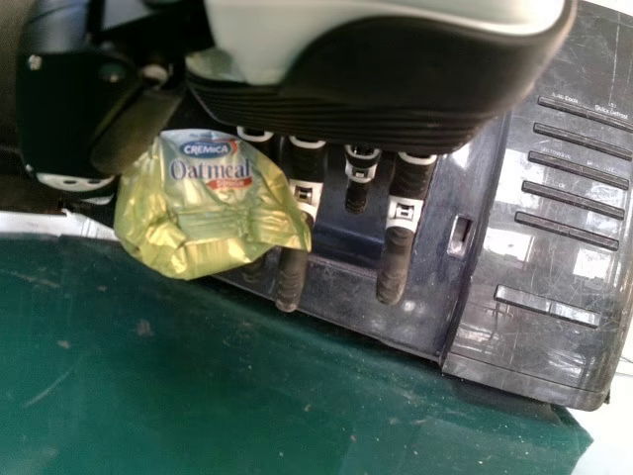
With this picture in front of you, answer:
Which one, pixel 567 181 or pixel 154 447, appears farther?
pixel 567 181

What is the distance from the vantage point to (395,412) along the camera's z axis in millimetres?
137

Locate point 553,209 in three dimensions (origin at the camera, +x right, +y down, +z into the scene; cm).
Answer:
(11.7, -0.3, 16.7)

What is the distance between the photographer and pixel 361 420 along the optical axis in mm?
126

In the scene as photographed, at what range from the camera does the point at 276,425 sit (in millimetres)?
109

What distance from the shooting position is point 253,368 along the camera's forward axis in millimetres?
148

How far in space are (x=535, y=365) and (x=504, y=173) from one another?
102 mm

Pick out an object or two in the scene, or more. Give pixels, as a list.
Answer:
- packet (214, 204)

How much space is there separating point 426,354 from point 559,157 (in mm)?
136

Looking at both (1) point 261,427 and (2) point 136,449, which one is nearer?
(2) point 136,449

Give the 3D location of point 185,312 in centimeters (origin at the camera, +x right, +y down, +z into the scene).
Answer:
(-8.0, 5.4, 18.6)

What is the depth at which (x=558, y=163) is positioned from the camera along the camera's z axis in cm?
17.0

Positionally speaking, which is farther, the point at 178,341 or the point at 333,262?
the point at 333,262

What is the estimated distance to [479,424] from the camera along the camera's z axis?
138 millimetres

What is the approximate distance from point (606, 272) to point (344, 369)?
0.145 meters

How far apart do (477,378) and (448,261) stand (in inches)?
2.81

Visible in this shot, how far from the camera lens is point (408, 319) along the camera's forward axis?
0.207 meters

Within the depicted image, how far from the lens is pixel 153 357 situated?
0.126 m
